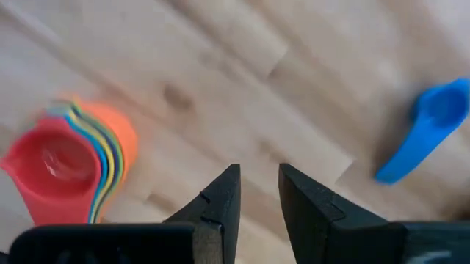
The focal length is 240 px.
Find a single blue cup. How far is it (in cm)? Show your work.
Position in the image: (428, 128)
Endpoints: (407, 114), (437, 145)
Size in pixels = √((437 − 407)² + (145 − 114)²) = 43 px
Real size ≈ 4.5 cm
Depth = focal length × real size / size in pixels = 240 × 4.5 / 43 = 25.1 cm
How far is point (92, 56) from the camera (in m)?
0.216
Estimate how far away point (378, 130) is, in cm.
27.0
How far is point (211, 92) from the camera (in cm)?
23.7
